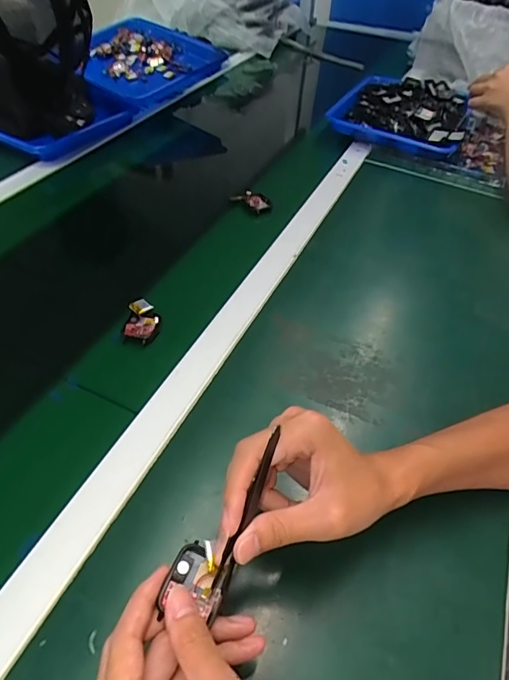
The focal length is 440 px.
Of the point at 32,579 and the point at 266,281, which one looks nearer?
the point at 32,579

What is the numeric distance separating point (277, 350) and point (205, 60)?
771 millimetres

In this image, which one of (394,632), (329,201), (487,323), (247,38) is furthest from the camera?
(247,38)

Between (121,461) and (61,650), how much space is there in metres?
0.138

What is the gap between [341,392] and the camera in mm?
457

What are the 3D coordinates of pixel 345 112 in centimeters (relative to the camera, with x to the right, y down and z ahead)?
(18.2, -45.2, 88.5)

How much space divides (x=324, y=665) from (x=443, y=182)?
0.750 meters

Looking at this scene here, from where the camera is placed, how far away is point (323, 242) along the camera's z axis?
61.9cm

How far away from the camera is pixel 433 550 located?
0.361m

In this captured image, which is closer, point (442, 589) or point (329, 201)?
point (442, 589)

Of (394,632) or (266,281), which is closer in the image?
(394,632)

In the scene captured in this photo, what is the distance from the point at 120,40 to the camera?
98.4cm

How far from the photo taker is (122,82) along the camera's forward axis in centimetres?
91.2

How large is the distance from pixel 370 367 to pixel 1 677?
39.7 cm

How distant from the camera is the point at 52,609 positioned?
313 mm

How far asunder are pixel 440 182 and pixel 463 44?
446 millimetres

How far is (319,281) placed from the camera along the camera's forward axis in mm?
569

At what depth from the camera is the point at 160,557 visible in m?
0.340

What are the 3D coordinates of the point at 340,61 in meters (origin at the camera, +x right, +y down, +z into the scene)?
(0.234, -0.754, 1.206)

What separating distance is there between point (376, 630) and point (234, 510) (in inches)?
6.13

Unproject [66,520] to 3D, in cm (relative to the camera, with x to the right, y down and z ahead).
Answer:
(-14.7, 14.1, 34.8)

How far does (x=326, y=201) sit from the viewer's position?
72.6cm

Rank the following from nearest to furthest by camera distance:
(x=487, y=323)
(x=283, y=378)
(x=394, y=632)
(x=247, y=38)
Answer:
(x=394, y=632), (x=283, y=378), (x=487, y=323), (x=247, y=38)
